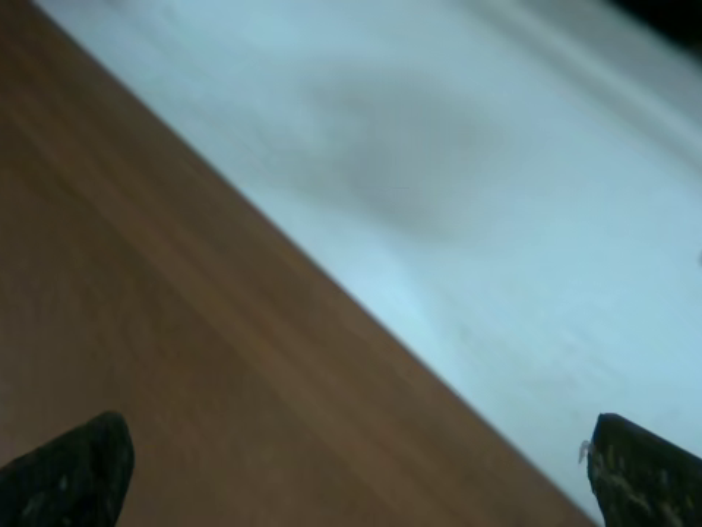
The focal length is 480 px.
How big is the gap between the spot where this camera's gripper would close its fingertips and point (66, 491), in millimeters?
51

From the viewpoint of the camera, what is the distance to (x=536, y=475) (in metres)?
0.535

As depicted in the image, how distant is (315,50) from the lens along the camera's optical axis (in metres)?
0.421

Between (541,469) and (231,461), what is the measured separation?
1.140 ft

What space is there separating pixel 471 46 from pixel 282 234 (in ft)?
1.188

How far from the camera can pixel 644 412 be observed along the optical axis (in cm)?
39.9

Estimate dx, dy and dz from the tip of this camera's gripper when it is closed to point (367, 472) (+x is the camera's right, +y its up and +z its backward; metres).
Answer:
(0.015, -0.181, -0.395)

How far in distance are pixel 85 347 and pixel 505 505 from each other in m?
0.471

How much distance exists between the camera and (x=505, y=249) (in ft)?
1.320

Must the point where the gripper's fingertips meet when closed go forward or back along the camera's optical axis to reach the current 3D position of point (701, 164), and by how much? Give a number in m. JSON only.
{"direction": "forward", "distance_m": 0.177}

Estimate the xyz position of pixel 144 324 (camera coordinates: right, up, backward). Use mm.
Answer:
(-222, -65, -513)

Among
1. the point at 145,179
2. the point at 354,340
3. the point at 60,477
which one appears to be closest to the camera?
the point at 60,477

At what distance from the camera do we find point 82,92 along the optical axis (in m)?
0.663

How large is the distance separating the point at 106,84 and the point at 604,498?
2.546 ft

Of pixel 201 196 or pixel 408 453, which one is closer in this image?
pixel 408 453

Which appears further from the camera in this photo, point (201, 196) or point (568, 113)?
point (201, 196)

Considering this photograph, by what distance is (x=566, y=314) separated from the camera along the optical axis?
39.6cm

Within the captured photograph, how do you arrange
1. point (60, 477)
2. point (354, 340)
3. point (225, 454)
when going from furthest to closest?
1. point (354, 340)
2. point (225, 454)
3. point (60, 477)

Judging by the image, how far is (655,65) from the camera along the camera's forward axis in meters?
0.273

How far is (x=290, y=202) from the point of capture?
1.908ft

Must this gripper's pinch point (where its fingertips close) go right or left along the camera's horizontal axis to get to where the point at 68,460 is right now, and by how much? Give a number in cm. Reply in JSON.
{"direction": "left", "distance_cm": 4.7}

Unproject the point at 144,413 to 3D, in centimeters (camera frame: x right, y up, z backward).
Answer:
(-20.2, -14.6, -46.7)

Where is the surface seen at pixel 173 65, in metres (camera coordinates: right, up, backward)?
(-0.218, 0.243, -0.584)

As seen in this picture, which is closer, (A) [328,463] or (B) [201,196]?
(A) [328,463]

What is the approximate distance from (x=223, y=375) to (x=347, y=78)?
32.3 centimetres

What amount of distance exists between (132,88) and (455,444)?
25.53 inches

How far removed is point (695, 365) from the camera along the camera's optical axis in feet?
1.125
